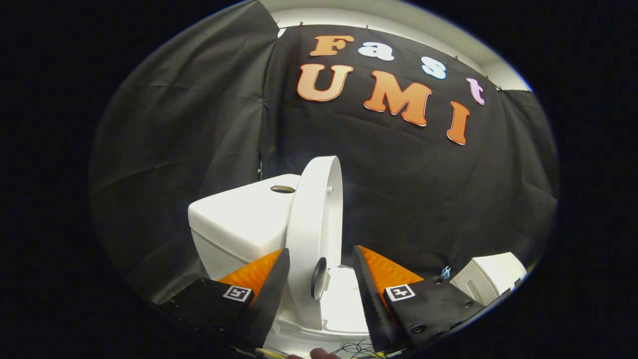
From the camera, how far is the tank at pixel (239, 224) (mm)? 164 millimeters
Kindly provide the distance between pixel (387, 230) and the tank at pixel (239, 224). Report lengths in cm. 110.3 centimeters
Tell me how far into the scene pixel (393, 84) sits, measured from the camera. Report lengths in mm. 805 millimeters
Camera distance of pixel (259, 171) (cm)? 114.9 centimeters
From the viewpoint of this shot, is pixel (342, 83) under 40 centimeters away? No
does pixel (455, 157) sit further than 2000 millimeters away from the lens No
